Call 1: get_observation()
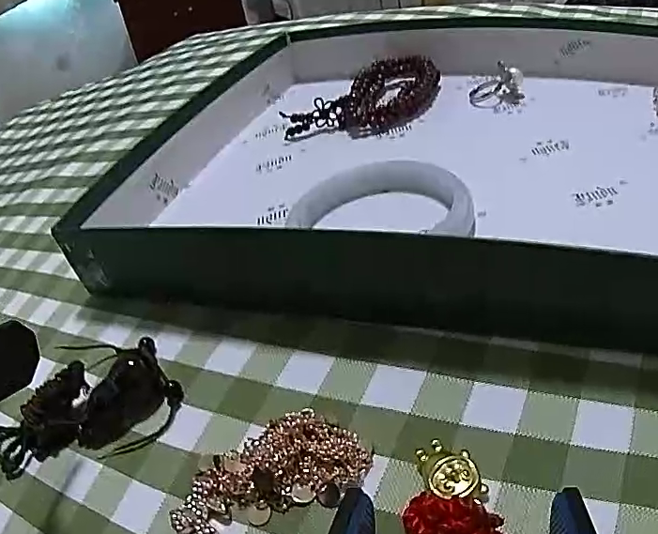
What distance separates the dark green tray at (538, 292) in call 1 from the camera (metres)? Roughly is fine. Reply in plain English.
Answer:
I'd say 0.14 m.
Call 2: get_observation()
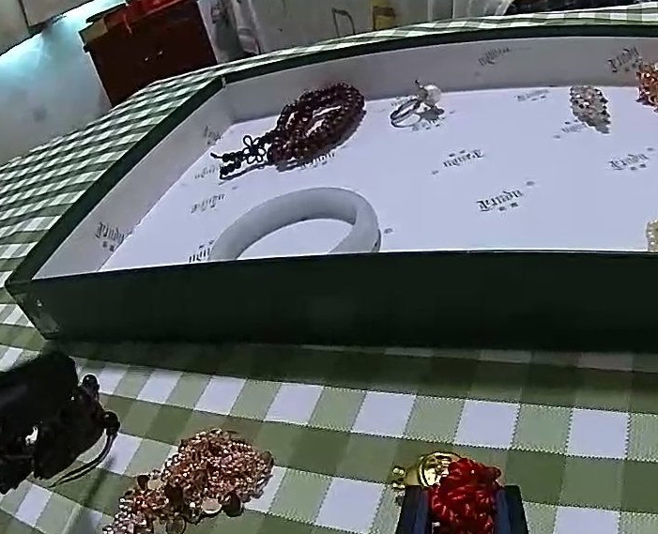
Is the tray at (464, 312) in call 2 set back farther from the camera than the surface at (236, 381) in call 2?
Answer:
no
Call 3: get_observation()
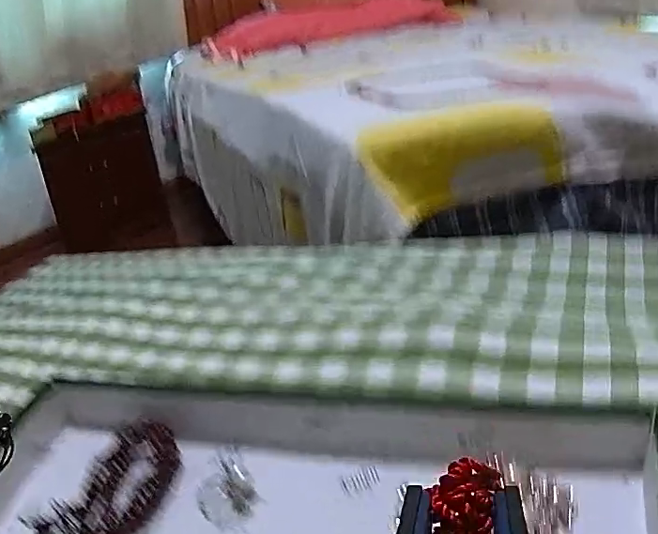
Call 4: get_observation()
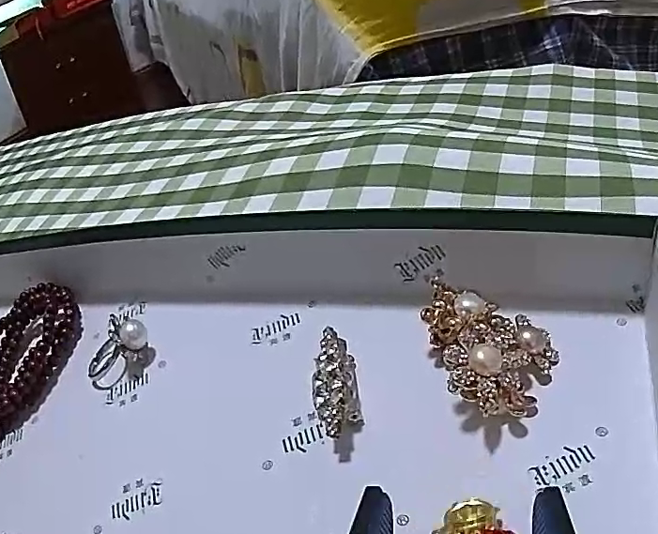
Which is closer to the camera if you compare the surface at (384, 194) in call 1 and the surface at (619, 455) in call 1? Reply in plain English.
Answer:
Should be the surface at (619, 455) in call 1.
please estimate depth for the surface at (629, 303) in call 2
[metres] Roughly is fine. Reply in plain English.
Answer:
The surface at (629, 303) in call 2 sits about 0.13 m away.
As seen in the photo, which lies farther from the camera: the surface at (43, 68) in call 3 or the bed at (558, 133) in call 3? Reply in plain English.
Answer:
The surface at (43, 68) in call 3 is the farther one.
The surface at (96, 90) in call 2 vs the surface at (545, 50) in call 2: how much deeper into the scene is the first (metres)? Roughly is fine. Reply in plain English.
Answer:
I'd say 2.07 m.
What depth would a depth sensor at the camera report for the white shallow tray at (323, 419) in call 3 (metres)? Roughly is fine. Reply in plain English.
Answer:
It's roughly 0.25 m from the lens.
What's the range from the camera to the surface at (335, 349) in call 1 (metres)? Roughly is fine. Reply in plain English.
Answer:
About 0.17 m.
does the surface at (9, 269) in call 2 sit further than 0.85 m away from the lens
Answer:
no
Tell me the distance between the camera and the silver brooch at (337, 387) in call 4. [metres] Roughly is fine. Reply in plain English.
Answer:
Looks like 0.17 m.
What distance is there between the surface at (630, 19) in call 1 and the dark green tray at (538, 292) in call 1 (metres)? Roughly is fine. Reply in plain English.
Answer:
About 0.40 m, straight-line.
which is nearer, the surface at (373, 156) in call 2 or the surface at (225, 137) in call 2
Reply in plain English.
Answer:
The surface at (373, 156) in call 2 is closer to the camera.
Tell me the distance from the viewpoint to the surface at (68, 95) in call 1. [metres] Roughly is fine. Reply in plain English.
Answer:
Maybe 0.59 m.
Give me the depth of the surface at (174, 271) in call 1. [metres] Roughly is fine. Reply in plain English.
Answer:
0.20 m or so.
